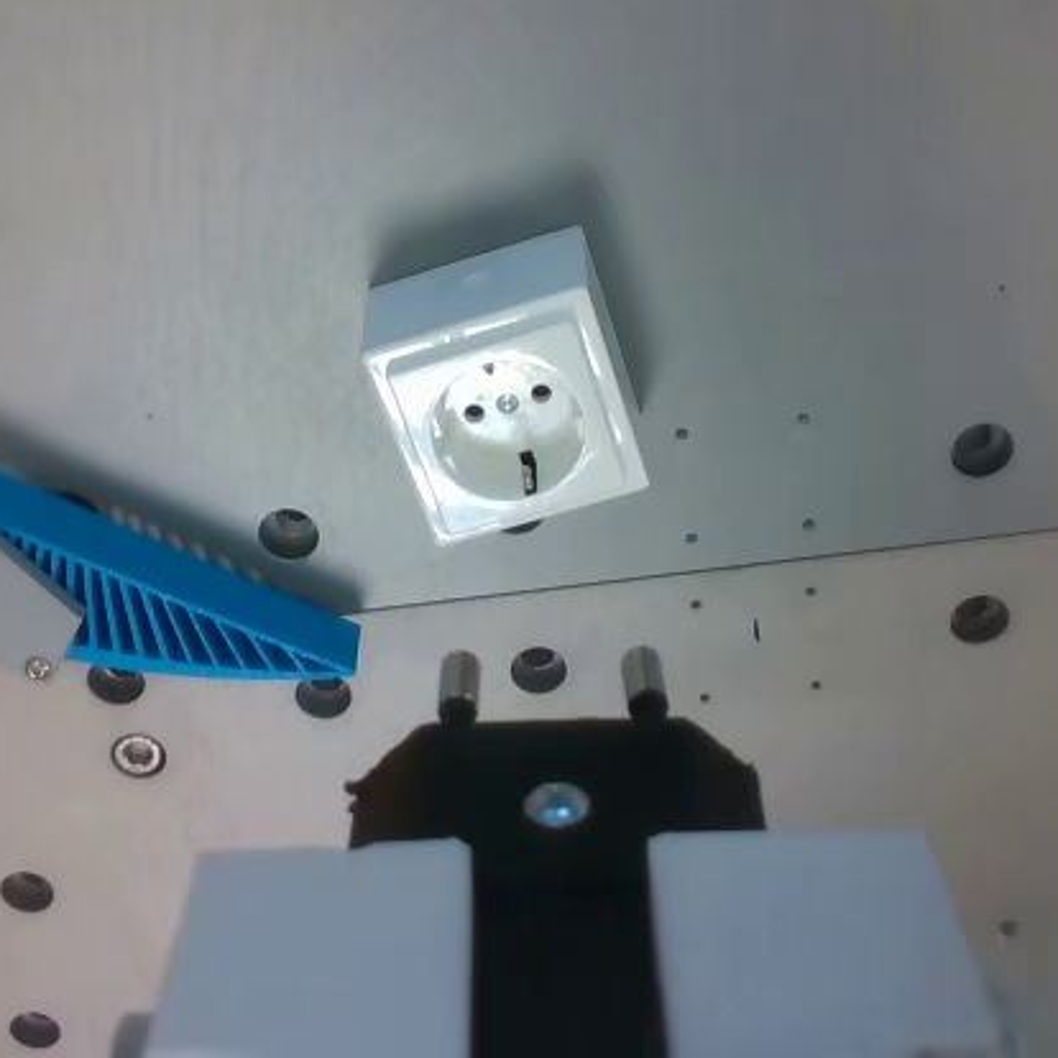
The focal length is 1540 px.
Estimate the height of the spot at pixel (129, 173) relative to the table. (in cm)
0.0 cm
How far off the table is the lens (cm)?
40.9 cm
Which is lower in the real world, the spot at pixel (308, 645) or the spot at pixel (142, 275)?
the spot at pixel (142, 275)
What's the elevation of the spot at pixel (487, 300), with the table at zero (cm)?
3.7 cm
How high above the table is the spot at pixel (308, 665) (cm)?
3.1 cm
